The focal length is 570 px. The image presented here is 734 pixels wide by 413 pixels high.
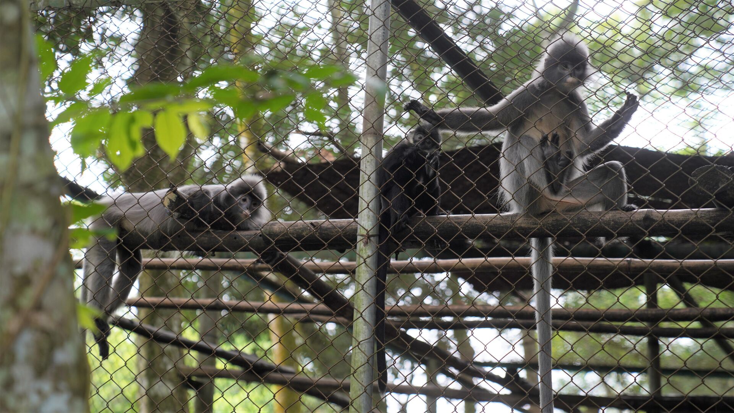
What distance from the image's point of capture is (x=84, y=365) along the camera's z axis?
0.62 metres

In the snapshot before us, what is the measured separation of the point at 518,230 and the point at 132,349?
6.43 m

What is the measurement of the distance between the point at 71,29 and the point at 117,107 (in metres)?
2.66

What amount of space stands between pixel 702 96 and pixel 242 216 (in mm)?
2419

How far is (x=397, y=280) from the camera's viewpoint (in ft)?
19.6

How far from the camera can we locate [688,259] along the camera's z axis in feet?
11.4

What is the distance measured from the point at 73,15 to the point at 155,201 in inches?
49.1

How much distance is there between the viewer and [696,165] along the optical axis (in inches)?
133

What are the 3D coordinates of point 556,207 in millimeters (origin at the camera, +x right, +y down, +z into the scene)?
(811, 2, 2443)

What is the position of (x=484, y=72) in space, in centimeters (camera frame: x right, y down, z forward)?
(67, -76, 324)

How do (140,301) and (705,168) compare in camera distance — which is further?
(140,301)

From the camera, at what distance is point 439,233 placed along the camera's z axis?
2422 mm

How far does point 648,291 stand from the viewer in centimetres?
382

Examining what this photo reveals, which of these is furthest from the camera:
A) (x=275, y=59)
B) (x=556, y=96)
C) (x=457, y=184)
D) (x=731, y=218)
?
(x=457, y=184)

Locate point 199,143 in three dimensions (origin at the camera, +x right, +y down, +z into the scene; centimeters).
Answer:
(-149, -56, 508)

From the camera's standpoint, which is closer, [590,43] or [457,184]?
[590,43]

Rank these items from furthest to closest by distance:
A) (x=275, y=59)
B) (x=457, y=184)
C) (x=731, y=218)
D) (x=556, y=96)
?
(x=457, y=184) > (x=556, y=96) > (x=275, y=59) > (x=731, y=218)

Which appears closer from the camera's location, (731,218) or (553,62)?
(731,218)

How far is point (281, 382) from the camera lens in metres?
4.09

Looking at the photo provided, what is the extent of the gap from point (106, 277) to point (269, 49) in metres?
1.61

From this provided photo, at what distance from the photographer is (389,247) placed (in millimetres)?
2668

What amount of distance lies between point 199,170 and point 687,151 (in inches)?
152

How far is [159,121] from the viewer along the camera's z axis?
72 cm
